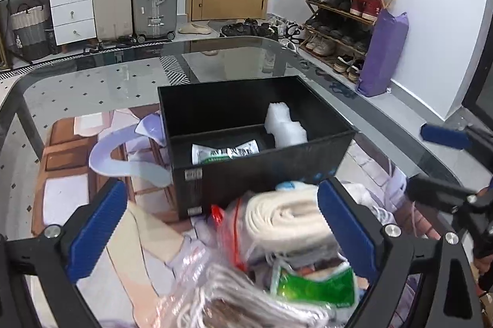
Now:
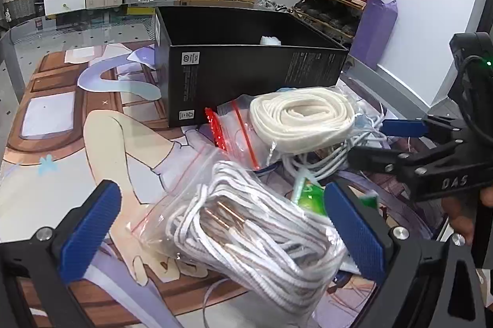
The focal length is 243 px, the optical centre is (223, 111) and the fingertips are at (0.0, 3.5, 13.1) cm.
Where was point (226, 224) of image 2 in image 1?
[224, 319]
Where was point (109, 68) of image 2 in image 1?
[118, 144]
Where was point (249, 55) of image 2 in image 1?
[249, 161]
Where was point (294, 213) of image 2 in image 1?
[278, 308]
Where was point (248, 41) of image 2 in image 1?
[252, 119]
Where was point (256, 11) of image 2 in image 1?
[261, 75]
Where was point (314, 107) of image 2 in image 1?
[305, 208]
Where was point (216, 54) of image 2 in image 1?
[219, 167]
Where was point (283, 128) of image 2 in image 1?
[272, 232]
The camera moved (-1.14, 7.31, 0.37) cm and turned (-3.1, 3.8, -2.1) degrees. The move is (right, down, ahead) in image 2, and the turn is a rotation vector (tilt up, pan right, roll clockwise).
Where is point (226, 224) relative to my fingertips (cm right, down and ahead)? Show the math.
In image 1: (224, 319)
Lens distortion: too large to triangulate
Estimated depth ≈ 11.2 cm
Right of the camera ≈ 0.1 cm
Down from the camera ≈ 5.6 cm
Offset = (right, down, depth) - fingertips = (0.1, 5.6, 11.2) - (0.0, 3.5, 13.1) = (0.1, 2.1, -1.9) cm
Between the fingers? maybe
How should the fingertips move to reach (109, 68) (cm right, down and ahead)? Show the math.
In image 1: (118, 144)
Lens distortion: too large to triangulate
Estimated depth ≈ 26.6 cm
Right of the camera ≈ -13.8 cm
Down from the camera ≈ -5.2 cm
Offset = (right, down, depth) - fingertips = (-13.8, -5.2, 26.6) - (0.0, 3.5, 13.1) = (-13.8, -8.7, 13.5) cm
Between the fingers? no
